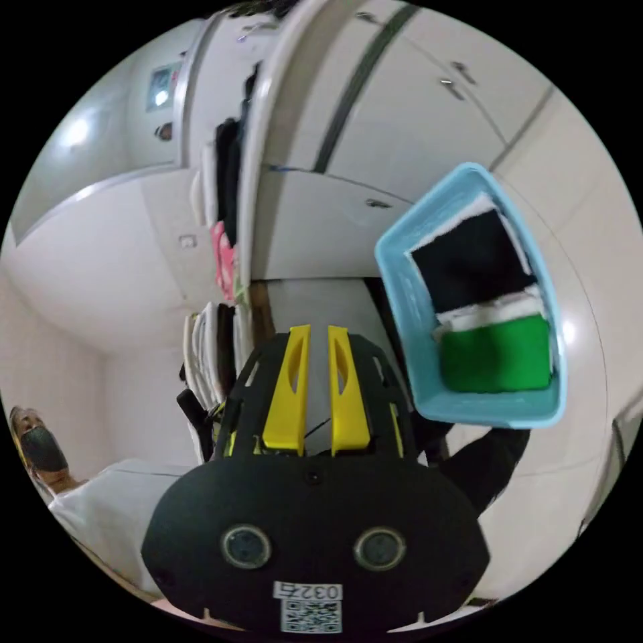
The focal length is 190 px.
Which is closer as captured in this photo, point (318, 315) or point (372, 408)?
point (372, 408)

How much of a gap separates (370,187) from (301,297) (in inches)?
15.76

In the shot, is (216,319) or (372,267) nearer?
(216,319)

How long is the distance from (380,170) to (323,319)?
0.471m

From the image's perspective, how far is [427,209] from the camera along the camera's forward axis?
1.144 ft

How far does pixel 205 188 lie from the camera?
1.270 feet

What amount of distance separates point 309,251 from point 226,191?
31.4 centimetres

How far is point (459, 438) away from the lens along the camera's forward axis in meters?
0.665

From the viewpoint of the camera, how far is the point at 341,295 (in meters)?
0.709

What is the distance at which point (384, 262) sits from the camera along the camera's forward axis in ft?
1.686

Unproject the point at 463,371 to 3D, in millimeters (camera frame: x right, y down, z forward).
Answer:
(385, 118, 415)

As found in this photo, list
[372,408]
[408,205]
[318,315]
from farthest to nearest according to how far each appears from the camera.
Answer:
[318,315]
[408,205]
[372,408]

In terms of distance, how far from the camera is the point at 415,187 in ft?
1.262

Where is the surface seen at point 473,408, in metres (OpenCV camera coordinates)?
(0.355, 0.188, 0.329)

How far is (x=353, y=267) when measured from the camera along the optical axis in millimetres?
685

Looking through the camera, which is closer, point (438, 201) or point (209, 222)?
point (438, 201)

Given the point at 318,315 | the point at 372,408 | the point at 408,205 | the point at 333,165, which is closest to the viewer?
the point at 372,408

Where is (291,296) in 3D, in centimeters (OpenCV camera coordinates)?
(-10.1, -10.5, 62.6)

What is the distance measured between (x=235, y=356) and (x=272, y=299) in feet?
0.713

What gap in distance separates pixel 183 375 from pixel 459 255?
0.808 meters

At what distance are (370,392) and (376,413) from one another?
10 millimetres

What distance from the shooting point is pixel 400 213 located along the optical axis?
466mm

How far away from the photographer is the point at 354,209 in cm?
42.9
